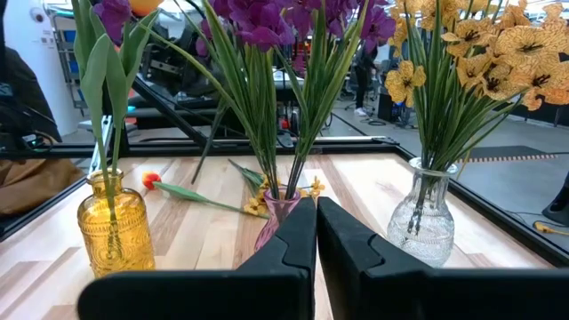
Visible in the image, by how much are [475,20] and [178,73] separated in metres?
0.405

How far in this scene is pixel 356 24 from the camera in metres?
0.229

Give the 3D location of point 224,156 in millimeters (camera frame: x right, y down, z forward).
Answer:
(-165, -16, 765)

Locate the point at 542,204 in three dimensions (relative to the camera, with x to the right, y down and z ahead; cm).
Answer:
(216.7, 35.4, 241.2)

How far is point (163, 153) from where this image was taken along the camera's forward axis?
0.766m

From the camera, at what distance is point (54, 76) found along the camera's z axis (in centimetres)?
356.0

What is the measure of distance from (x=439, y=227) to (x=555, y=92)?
0.172m

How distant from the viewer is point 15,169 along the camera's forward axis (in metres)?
0.822

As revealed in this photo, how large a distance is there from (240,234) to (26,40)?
436.4cm

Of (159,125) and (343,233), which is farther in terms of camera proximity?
(159,125)

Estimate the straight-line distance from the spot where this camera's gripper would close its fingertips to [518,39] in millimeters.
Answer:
223

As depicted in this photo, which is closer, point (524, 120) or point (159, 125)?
point (159, 125)

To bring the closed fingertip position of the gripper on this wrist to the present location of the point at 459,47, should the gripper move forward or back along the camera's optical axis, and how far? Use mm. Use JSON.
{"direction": "forward", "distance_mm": 127}

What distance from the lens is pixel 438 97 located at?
0.896 feet

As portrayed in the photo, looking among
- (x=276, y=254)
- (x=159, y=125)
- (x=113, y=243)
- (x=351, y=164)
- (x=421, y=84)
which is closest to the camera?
(x=276, y=254)

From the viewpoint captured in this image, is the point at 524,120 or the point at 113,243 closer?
the point at 113,243

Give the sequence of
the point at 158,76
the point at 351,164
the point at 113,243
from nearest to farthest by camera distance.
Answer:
the point at 113,243, the point at 158,76, the point at 351,164

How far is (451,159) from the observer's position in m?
0.297

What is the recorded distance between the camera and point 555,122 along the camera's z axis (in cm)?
463.8

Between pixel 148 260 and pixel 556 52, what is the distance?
0.424 meters

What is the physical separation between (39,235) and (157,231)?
0.169m

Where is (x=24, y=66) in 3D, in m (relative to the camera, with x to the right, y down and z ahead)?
(-1.179, -0.431, 1.281)

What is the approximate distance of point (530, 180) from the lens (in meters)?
2.864

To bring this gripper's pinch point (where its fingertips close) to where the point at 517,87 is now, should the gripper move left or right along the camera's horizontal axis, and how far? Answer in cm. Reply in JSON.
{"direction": "right", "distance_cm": 16.7}

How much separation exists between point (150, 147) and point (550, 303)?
864mm

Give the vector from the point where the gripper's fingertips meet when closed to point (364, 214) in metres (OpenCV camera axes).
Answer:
(0.119, 0.070, 0.375)

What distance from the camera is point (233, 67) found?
235mm
